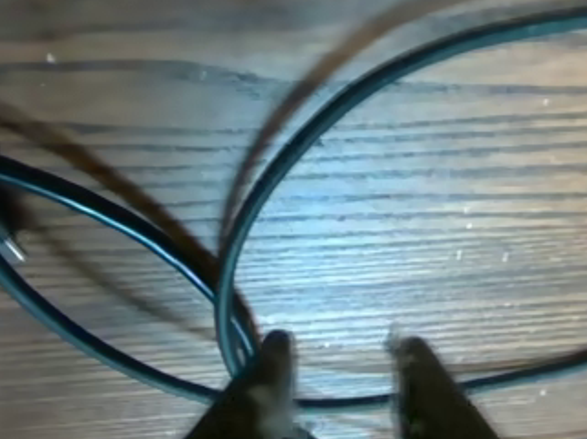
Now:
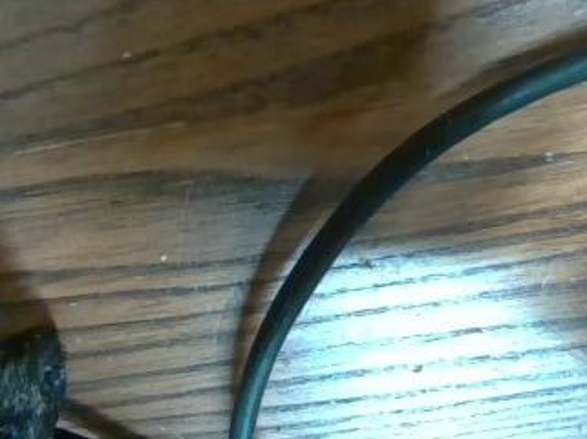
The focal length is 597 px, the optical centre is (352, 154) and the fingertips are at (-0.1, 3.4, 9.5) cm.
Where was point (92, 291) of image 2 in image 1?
[122, 142]
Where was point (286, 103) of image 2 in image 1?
[278, 27]
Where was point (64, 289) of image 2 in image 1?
[101, 139]
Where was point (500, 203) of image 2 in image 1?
[414, 112]
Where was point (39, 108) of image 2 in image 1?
[97, 9]
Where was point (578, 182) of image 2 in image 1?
[469, 104]
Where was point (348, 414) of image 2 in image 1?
[290, 247]
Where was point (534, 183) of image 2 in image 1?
[439, 102]
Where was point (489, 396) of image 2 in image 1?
[387, 241]
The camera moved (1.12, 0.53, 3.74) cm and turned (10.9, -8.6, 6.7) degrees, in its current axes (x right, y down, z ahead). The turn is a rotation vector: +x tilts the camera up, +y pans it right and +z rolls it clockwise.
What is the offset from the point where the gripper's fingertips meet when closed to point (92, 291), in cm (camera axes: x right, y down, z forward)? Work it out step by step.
Match in image 1: (122, 142)
Lens distortion: small
Without the rotation = (122, 142) rotated by (-10.9, 8.6, -6.7) degrees = (224, 276)
Parallax in x = 224 - 92 = 132 px
Pixels from centre = 224 - 352 = -128 px
Depth = (focal length * move right - pixels from centre * move ahead) / parallax = (597 * 1.12 - (-128) * 3.74) / 132 = (668.64 - (-478.72)) / 132 = 1147.36 / 132 = 8.7 cm
Right of the camera = (x - centre x) * depth / focal length = (92 - 352) * 8.7 / 597 = -3.8 cm
Down from the camera = (y - centre y) * depth / focal length = (291 - 154) * 8.7 / 597 = 2.0 cm
From the fingertips = (right, down, depth) - fingertips = (-3.8, 2.0, 8.7) - (-0.1, 3.4, 9.5) = (-3.7, -1.4, -0.8) cm
Between the fingers? maybe
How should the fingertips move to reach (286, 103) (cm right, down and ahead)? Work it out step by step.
Match in image 1: (278, 27)
Lens distortion: small
Without the rotation = (278, 27) rotated by (-10.9, 8.6, -6.7) degrees = (361, 147)
Parallax in x = 361 - 286 = 75 px
Pixels from centre = 361 - 352 = 9 px
Depth = (focal length * move right - pixels from centre * move ahead) / parallax = (597 * 1.12 - 9 * 3.74) / 75 = (668.64 - 33.66) / 75 = 634.98 / 75 = 8.5 cm
Right of the camera = (x - centre x) * depth / focal length = (286 - 352) * 8.5 / 597 = -0.9 cm
Down from the camera = (y - centre y) * depth / focal length = (103 - 154) * 8.5 / 597 = -0.7 cm
From the fingertips = (right, down, depth) - fingertips = (-0.9, -0.7, 8.5) - (-0.1, 3.4, 9.5) = (-0.8, -4.1, -1.0) cm
Between the fingers? no
